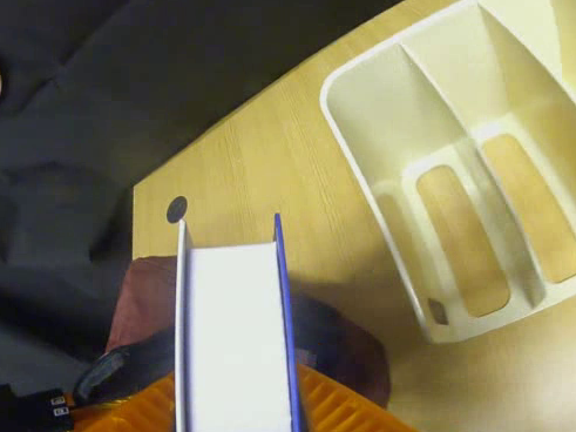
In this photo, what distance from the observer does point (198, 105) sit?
2.021 ft

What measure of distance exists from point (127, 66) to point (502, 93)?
0.50 m

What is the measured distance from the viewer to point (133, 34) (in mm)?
442

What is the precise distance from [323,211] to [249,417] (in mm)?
422

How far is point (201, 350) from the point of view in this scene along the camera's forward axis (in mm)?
110

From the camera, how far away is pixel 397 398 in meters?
0.38

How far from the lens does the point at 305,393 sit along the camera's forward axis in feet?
0.36

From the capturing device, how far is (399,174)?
1.500 ft

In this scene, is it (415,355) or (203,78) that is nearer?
(415,355)

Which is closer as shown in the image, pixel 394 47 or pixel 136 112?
pixel 394 47

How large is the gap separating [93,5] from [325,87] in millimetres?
320

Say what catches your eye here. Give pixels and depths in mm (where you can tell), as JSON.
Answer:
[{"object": "book", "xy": [236, 416], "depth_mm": 96}, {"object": "shelf", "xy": [541, 147]}]

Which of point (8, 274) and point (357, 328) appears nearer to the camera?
point (357, 328)

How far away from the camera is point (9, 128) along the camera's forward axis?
49.0 centimetres

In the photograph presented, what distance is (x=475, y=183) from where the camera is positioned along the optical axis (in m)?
0.40

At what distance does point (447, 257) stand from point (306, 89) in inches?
14.31

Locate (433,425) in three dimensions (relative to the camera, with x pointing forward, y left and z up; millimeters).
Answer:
(336, -169, -245)

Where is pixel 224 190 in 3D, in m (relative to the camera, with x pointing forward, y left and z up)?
(0.613, 0.100, 0.047)
